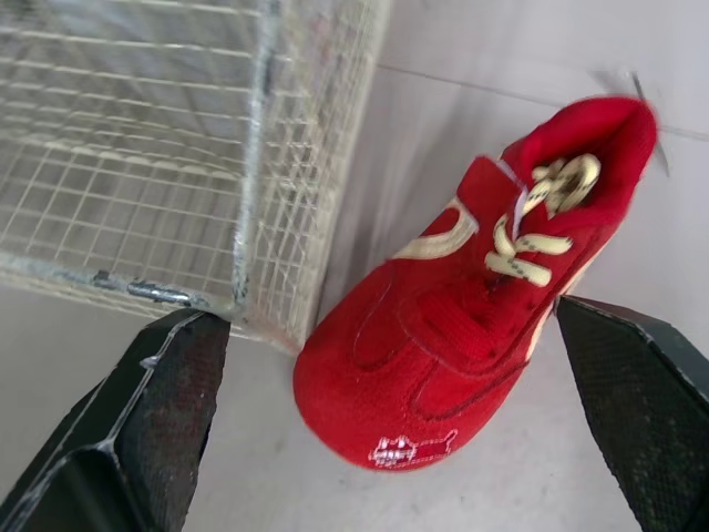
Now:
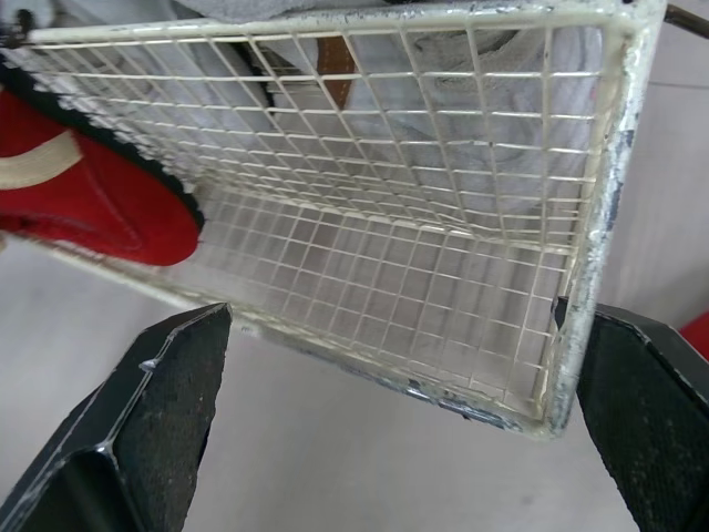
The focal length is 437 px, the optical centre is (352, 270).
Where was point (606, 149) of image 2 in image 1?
moved
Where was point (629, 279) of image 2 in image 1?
[351, 232]
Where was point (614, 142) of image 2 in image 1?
moved
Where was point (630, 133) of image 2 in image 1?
moved
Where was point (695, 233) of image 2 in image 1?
[400, 190]
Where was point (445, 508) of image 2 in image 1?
hidden
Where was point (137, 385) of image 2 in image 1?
on the gripper
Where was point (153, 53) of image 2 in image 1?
out of view
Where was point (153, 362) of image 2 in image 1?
on the gripper
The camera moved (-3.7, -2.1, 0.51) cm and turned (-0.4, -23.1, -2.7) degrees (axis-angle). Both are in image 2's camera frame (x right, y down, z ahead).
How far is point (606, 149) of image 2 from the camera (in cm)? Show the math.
In image 1: it moved, so can't triangulate
Depth ≈ 8.0 cm
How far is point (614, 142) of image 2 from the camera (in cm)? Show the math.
In image 1: it moved, so can't triangulate
Depth ≈ 7.8 cm
